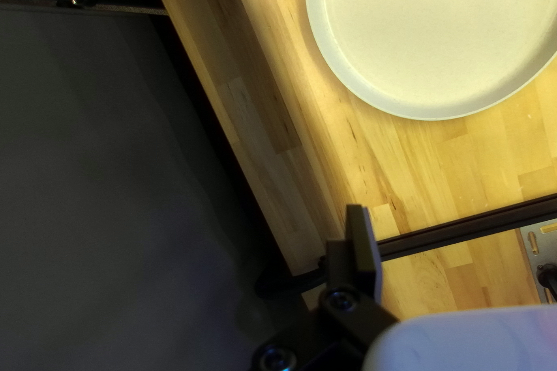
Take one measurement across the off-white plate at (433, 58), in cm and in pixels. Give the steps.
True size ≈ 21.4 cm
Opposite edges: (325, 60), (551, 60)
Size in pixels = 551 − 325 = 226 px
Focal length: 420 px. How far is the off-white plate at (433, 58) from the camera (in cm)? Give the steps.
Depth = focal length × true size / size in pixels = 420 × 21.4 / 226 = 39.8 cm
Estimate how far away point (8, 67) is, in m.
0.384
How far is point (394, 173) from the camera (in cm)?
47.5
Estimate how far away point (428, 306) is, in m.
0.536
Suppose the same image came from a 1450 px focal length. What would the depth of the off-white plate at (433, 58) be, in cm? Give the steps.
Depth = focal length × true size / size in pixels = 1450 × 21.4 / 226 = 137.3 cm
